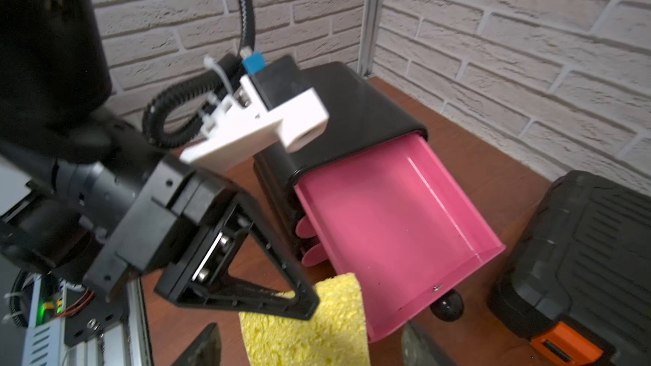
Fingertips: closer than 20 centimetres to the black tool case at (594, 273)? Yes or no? No.
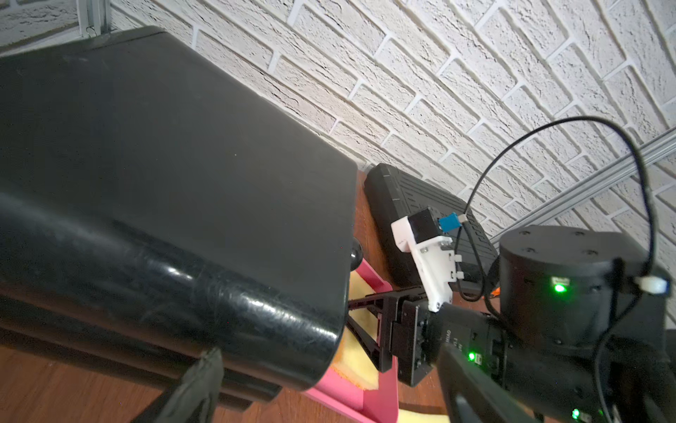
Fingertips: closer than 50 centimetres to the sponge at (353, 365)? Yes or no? Yes.
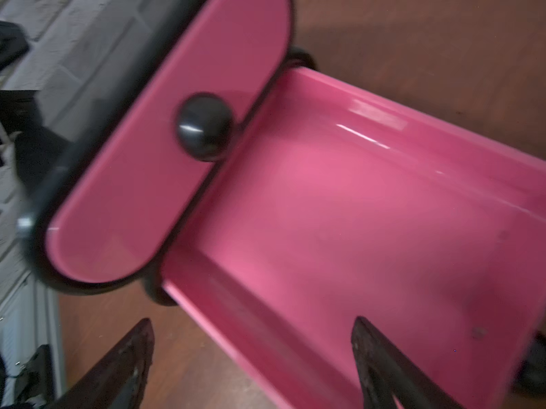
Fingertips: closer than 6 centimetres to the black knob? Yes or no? No.
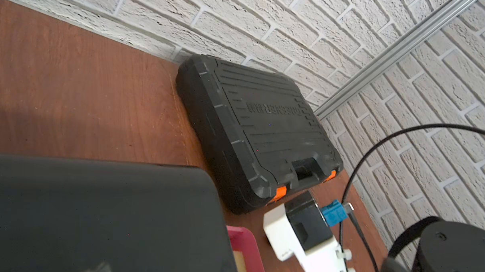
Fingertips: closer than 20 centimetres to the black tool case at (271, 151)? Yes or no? No.
